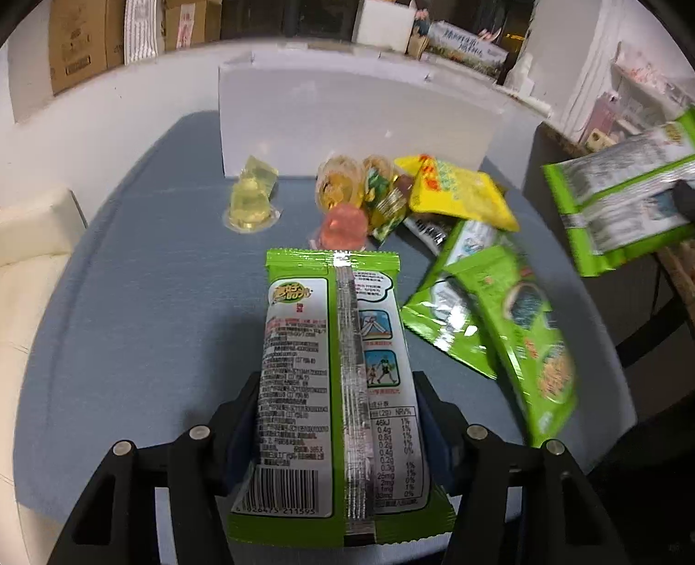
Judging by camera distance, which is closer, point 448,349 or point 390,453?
point 390,453

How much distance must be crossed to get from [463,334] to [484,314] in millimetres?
21

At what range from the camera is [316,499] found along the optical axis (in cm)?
6.6

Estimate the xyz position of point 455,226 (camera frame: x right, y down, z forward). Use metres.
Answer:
(0.094, -0.050, 0.231)

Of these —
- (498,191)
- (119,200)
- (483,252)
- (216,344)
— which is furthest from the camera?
(498,191)

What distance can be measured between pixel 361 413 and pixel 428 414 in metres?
0.02

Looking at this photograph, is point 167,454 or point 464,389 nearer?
point 167,454

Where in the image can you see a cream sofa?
[18, 269]

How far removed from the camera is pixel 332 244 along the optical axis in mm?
207

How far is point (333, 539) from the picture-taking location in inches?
2.21

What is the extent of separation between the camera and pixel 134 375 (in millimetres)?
127

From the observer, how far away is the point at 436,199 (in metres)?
0.22

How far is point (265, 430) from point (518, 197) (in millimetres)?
454

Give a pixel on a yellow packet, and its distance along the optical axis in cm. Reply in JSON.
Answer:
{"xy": [459, 191], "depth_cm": 23.2}

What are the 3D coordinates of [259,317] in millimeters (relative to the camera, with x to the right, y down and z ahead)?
(-54, 22, 168)

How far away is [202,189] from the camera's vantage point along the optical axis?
0.797 feet

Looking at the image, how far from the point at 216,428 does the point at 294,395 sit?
3.1 cm

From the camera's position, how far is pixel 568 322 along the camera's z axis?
222mm

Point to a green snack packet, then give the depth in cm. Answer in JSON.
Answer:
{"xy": [339, 390], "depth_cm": 9.6}

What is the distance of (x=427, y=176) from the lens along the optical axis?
0.739 ft
